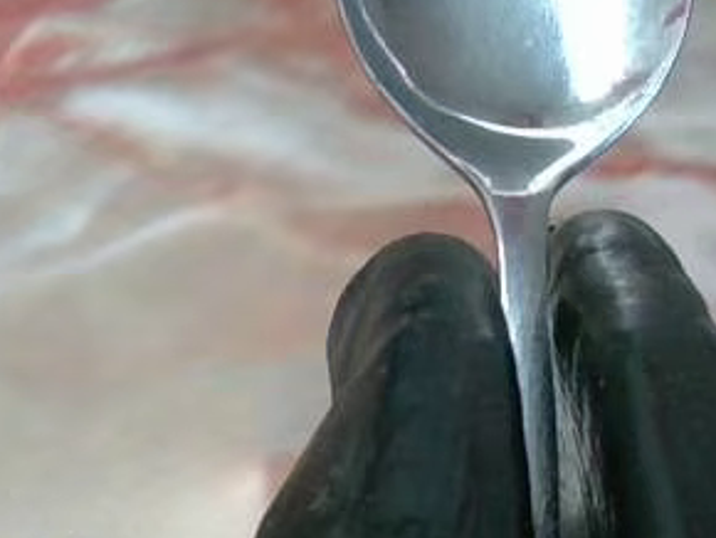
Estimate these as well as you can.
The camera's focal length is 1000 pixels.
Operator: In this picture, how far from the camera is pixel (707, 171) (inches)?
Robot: Estimated at 10.8 inches.
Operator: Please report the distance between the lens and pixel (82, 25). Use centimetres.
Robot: About 32.0 centimetres.
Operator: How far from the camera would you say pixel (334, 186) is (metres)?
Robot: Estimated at 0.264 metres.
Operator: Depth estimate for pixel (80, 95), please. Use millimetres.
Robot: Approximately 293 millimetres.
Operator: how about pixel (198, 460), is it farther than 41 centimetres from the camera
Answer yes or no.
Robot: No.
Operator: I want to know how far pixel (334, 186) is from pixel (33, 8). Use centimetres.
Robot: approx 12.5 centimetres
